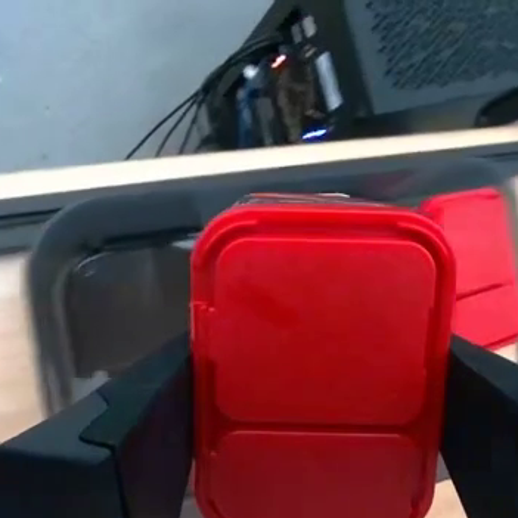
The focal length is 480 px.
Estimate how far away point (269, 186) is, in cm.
21.2
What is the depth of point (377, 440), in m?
0.086
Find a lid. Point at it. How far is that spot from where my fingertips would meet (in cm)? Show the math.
Where the fingertips would meet: at (303, 353), depth ≈ 11.0 cm
Lid: at (202, 387), depth ≈ 8.4 cm
Forward = object depth − fingertip depth = 8.4 − 11.0 = -2.6 cm
Right of the fingertips ≈ -2.0 cm
Down from the fingertips ≈ 0.2 cm
Straight-line distance = √(forward² + right² + down²) = √((-2.6)² + (-2.0)² + 0.2²) = 3.3 cm
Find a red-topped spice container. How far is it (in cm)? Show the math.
Pixel: (318, 369)
Opposite edges: (192, 362), (447, 362)
Size in the image = 447 − 192 = 255 px
Actual size ≈ 4.6 cm
Depth = focal length × actual size ÷ size in the image = 480 × 4.6 ÷ 255 = 8.7 cm
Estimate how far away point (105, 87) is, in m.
1.081
